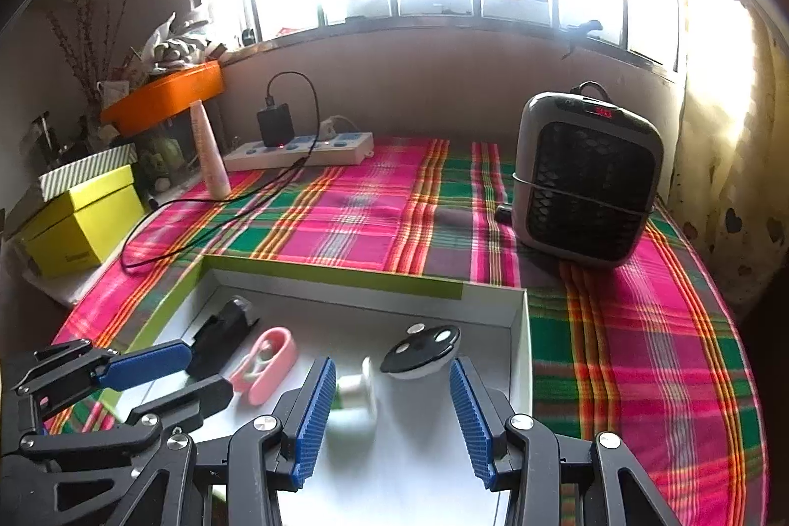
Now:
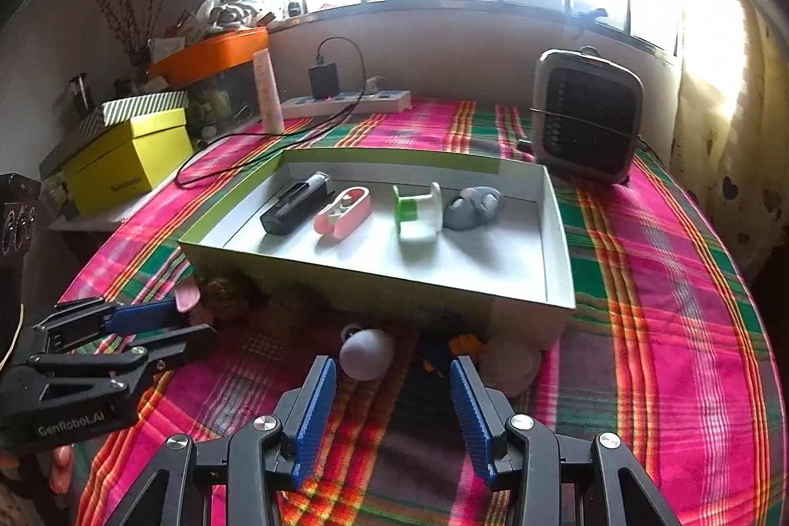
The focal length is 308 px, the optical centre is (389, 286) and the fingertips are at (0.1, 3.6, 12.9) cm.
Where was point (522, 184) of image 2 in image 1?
[492, 312]
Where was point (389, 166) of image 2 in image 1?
[323, 286]
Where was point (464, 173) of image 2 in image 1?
[417, 299]
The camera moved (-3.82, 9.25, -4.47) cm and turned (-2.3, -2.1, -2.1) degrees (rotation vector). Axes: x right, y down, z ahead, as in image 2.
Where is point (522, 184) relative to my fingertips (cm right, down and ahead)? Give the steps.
In image 1: (492, 312)
Lens distortion: too large to triangulate
Depth ≈ 22.2 cm
Right of the camera ≈ 10.7 cm
Down from the camera ≈ -8.3 cm
Offset = (right, down, depth) - fingertips = (10.7, -8.3, 22.2) - (0.1, 3.6, 12.9) = (10.6, -11.9, 9.3) cm
Between the fingers? no
